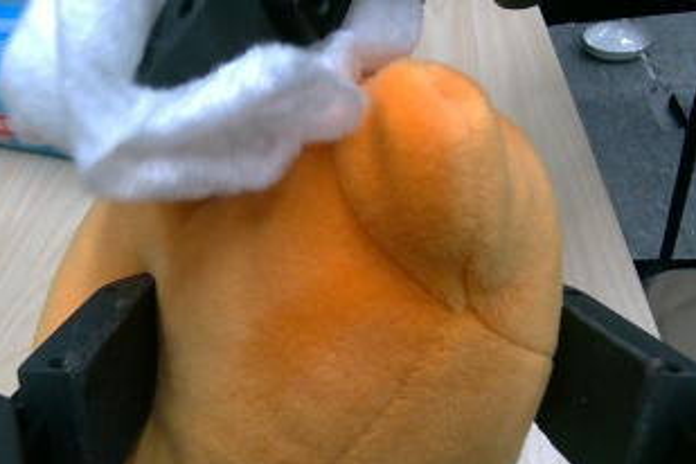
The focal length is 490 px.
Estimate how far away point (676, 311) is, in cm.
29.7
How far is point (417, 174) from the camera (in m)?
0.06
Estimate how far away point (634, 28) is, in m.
1.34
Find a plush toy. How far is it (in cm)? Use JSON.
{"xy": [320, 185], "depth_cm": 7.7}
